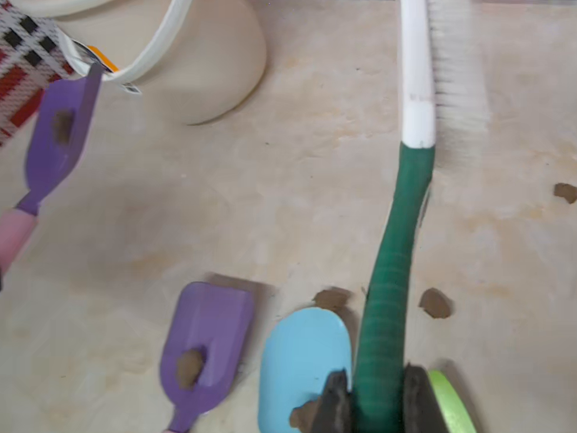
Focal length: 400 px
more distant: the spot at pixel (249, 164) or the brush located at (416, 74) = spot at pixel (249, 164)
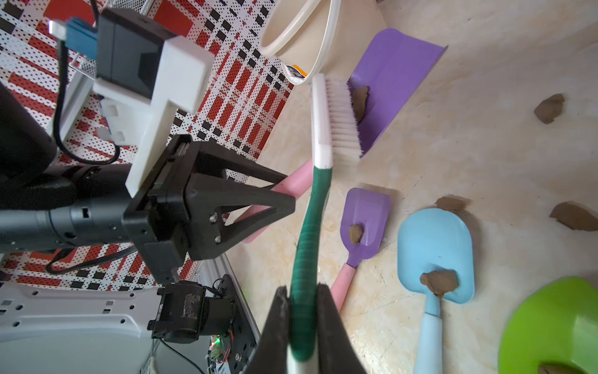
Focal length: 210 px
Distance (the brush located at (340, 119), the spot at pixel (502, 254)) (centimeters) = 20
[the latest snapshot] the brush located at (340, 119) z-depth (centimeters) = 14
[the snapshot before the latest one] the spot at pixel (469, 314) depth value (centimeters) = 29
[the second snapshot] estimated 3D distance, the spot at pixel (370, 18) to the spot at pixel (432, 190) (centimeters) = 28
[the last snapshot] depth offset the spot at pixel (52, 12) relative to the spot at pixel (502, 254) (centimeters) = 22
